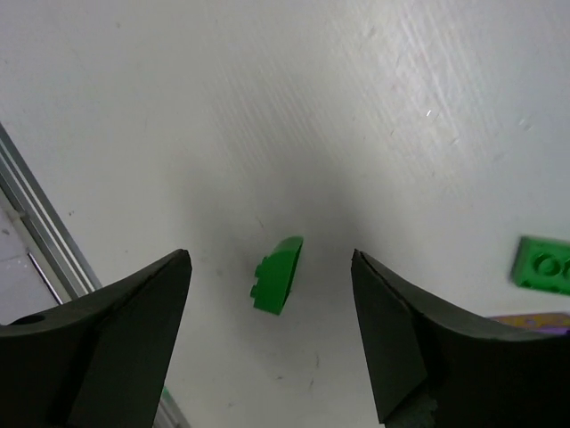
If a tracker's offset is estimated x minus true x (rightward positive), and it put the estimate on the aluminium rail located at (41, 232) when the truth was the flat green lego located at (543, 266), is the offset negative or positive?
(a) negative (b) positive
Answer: (a)
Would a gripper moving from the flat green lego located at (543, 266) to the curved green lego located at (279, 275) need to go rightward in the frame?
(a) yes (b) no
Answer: (b)
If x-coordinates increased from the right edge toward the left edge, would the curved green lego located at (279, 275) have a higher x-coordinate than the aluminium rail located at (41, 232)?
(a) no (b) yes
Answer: (a)
